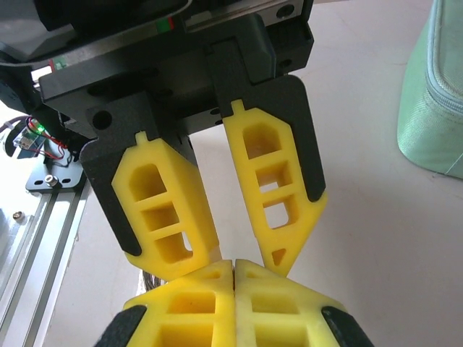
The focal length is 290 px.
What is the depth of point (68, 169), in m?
0.34
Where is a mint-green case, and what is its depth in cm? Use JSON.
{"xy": [430, 129], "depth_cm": 26.2}
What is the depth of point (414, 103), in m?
0.28
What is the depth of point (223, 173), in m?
0.32
